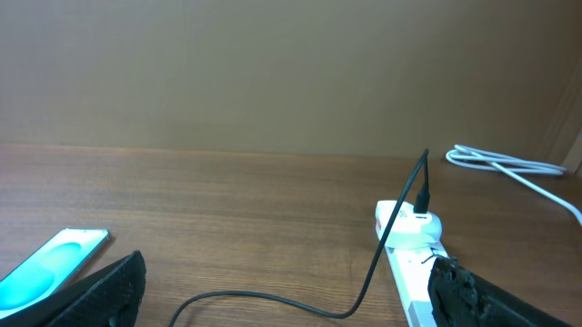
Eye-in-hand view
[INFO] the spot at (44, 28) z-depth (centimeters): 55.9
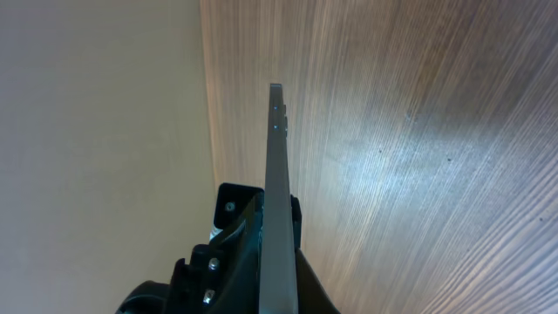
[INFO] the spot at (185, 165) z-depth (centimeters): 61.8
